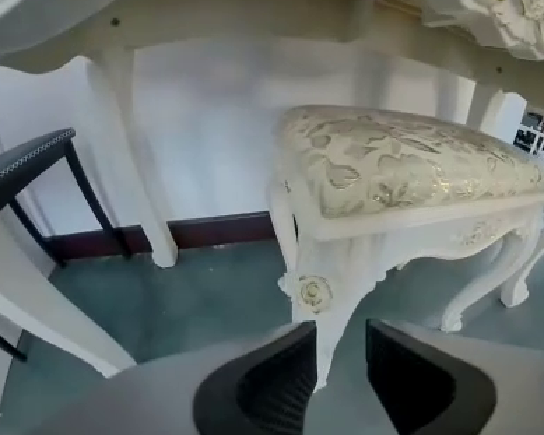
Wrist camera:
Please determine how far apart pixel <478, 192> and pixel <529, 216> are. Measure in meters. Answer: around 0.16 m
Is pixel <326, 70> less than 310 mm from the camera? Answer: nope
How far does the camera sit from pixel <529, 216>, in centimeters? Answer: around 14 cm
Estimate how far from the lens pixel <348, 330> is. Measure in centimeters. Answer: around 42 cm
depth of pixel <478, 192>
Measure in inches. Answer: around 5 in
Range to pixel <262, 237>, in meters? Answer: around 0.67 m
